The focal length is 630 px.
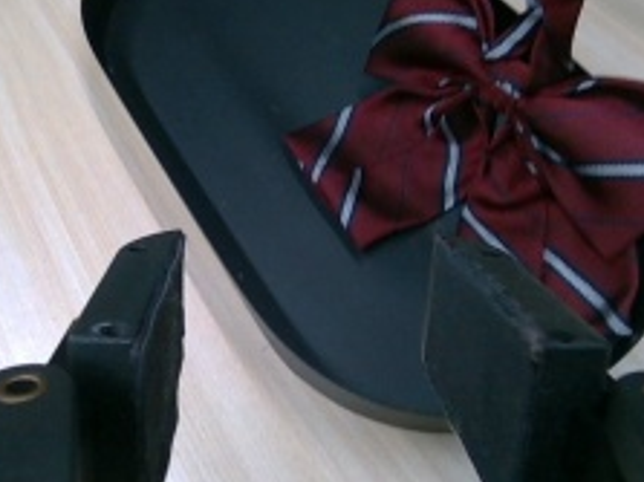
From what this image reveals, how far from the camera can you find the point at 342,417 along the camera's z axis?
0.224 meters

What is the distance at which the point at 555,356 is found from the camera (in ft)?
0.239

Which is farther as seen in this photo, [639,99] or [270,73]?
[270,73]

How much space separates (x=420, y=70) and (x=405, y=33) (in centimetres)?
1.6

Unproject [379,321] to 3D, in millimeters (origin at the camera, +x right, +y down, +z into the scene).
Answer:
(20, 30, 237)

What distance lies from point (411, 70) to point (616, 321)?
0.393ft

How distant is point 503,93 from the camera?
22.7cm

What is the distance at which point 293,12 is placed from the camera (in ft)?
1.015

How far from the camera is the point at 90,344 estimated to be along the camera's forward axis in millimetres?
69

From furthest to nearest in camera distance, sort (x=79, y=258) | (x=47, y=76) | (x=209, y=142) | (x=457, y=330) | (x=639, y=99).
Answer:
(x=47, y=76)
(x=209, y=142)
(x=79, y=258)
(x=639, y=99)
(x=457, y=330)

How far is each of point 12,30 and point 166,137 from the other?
0.399 feet

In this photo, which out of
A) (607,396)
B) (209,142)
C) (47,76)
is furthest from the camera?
(47,76)

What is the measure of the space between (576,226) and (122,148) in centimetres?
19.0

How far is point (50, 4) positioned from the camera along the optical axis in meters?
0.325

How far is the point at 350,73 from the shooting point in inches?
11.42

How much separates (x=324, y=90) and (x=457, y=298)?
0.682ft

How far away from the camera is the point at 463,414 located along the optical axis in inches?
3.63

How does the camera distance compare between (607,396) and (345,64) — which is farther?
(345,64)

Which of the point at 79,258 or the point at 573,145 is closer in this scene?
the point at 573,145

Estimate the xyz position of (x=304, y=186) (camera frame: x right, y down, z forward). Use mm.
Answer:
(-8, -23, 264)

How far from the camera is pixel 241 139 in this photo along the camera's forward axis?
10.88 inches

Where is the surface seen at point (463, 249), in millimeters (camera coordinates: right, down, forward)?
(21, 1, 99)

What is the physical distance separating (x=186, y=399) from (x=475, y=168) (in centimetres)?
14.2
